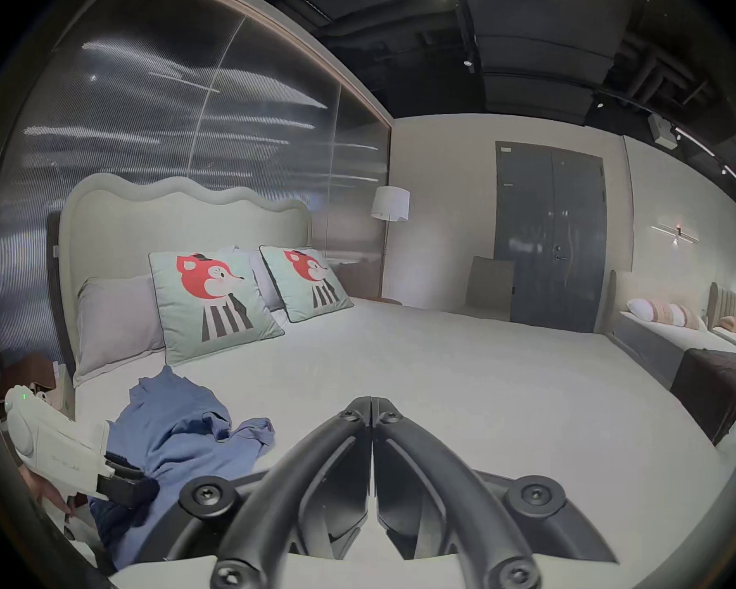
**How far would I have to move to get from the surface at (x=493, y=147) to the surface at (x=512, y=257) in a straight line, in meters?**
about 1.37 meters

**camera distance: the surface at (x=314, y=345) less than the surface at (x=556, y=230)? Return a boolean.**
true

**So how far away from us is the surface at (x=544, y=246) in this picture, in meters?**
about 2.14 meters

**Which one is closer to the lens, the surface at (x=287, y=317) or the surface at (x=493, y=147), in this image?**
the surface at (x=287, y=317)

